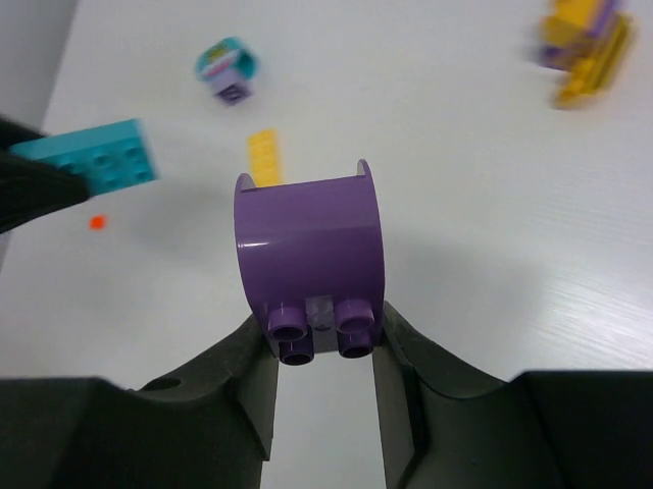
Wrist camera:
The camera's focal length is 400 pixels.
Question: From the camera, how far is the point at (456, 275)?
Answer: I'd estimate 338 millimeters.

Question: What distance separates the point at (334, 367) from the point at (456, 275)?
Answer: The distance is about 141 millimeters.

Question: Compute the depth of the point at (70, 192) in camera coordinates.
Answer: It's 209 millimeters away.

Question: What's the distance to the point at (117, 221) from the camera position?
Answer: I'd estimate 524 millimeters.

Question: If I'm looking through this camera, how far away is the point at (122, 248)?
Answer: About 515 millimeters.

